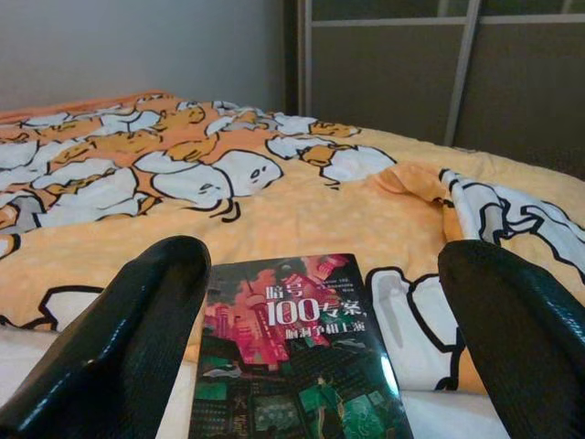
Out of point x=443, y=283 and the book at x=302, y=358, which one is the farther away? The more distant is the book at x=302, y=358.
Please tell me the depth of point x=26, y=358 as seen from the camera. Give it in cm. About 29.3 centimeters from the camera.
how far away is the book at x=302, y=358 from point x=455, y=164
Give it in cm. 47.3 centimeters or so.
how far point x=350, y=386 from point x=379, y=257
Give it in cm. Best guess: 15.1 centimeters.
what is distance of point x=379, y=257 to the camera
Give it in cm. Roughly 37.3 centimeters.
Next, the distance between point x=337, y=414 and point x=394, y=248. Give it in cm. I get 19.4 centimeters.
